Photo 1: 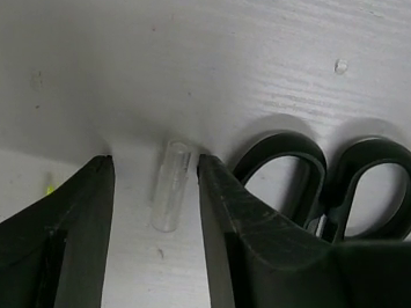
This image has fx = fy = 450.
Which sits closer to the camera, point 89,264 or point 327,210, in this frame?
Point 89,264
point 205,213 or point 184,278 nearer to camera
Point 205,213
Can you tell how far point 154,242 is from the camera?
0.170m
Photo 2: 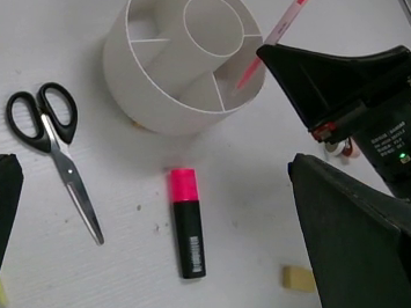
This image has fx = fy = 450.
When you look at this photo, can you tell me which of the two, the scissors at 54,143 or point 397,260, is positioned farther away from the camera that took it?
The scissors at 54,143
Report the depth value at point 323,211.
0.125m
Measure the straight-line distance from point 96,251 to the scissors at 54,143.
0.105m
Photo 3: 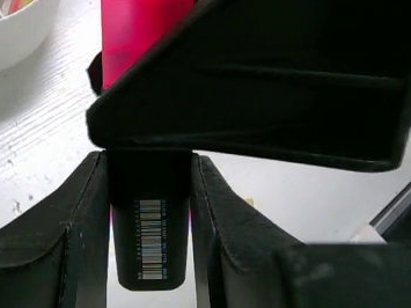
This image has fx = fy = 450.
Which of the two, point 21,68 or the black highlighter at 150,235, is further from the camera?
Point 21,68
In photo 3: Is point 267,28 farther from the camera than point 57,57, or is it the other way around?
Point 57,57
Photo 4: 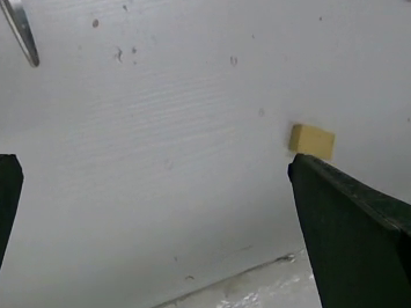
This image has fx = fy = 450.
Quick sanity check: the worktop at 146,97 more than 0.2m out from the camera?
Yes
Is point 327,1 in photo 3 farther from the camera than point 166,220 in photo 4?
No
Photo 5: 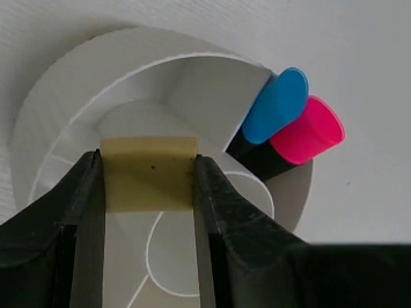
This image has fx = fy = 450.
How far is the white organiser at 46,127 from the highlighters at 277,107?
0.098m
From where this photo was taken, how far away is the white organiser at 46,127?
0.184m
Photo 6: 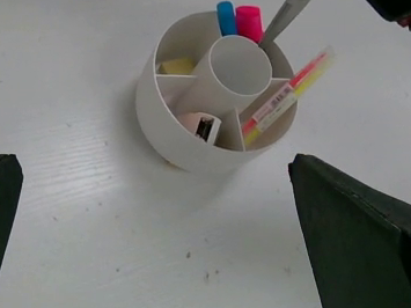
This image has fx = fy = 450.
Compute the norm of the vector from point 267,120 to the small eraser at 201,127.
0.076m
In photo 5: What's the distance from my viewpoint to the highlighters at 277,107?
0.197m
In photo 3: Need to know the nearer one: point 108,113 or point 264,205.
Point 108,113
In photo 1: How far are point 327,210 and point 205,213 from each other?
0.048m
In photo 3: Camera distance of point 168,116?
0.114m
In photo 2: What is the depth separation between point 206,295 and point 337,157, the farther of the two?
0.140m
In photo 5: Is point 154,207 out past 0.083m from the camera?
Yes
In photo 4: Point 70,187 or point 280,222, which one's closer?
Point 70,187
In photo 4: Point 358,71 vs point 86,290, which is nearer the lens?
Point 86,290
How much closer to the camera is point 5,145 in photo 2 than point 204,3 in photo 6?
0.172m
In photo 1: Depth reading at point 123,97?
0.134m
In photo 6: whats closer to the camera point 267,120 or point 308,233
Point 308,233
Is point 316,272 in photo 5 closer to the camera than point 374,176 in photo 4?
Yes
